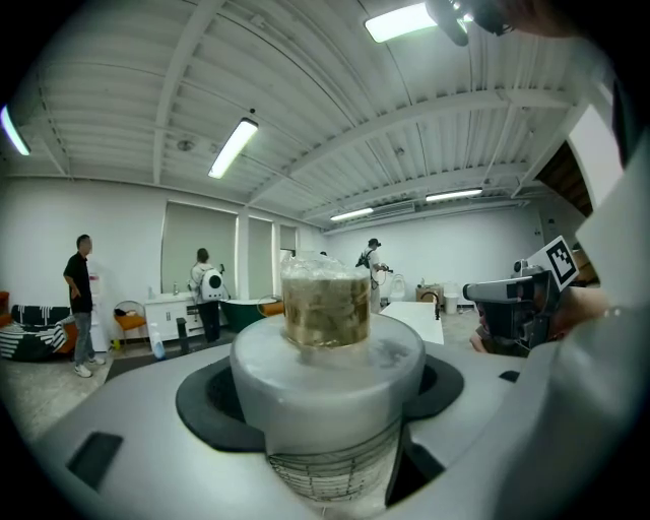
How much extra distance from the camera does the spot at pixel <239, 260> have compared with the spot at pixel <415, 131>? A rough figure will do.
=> Roughly 1.8 m.
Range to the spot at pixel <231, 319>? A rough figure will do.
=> 2.5 m from the camera.
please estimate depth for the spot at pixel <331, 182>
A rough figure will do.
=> 2.9 m.
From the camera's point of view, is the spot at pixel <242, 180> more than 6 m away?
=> no
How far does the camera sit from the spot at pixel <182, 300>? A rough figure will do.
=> The camera is 1.9 m from the spot at pixel <182, 300>.
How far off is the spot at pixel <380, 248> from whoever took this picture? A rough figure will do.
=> Somewhere near 4.7 m.
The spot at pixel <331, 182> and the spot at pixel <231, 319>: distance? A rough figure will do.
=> ~3.3 m
